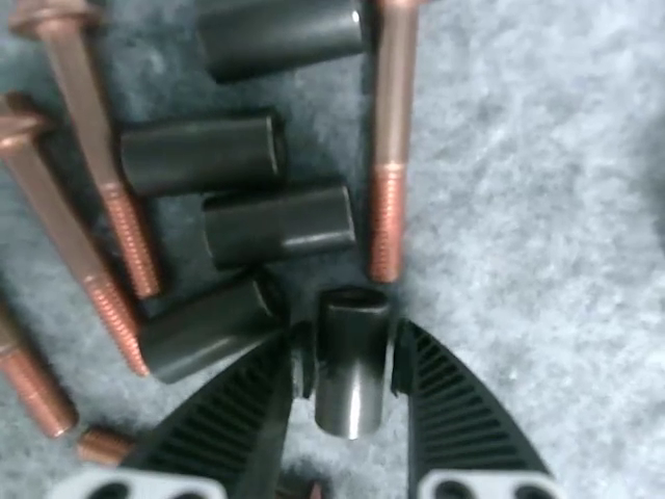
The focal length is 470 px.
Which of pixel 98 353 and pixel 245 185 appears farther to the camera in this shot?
pixel 98 353

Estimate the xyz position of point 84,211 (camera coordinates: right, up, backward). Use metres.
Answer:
(-0.065, 0.010, -0.117)

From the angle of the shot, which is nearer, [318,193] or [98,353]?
[318,193]

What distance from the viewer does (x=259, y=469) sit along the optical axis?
0.087 metres

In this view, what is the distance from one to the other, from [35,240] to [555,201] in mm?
131

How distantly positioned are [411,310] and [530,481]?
0.171 ft

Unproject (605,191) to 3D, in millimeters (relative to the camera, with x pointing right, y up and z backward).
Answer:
(63, 14, -114)

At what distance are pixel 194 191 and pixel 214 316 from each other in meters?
0.029

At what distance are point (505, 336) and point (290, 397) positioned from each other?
57 mm

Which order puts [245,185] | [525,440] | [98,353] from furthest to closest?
1. [98,353]
2. [245,185]
3. [525,440]

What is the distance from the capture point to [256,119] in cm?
10.1

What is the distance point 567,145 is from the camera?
0.112m

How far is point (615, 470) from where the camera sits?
0.127 metres

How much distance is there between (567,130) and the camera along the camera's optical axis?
0.365ft

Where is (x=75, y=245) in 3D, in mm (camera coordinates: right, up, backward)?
(-65, 1, -113)

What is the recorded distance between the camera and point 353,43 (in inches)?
3.91

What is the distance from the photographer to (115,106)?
112mm

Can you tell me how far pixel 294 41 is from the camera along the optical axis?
9.9 cm

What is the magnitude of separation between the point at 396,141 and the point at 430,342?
0.048 metres

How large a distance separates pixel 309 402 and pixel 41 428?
0.073 m

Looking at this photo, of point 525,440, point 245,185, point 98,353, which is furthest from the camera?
point 98,353

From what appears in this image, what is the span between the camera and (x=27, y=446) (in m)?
0.133
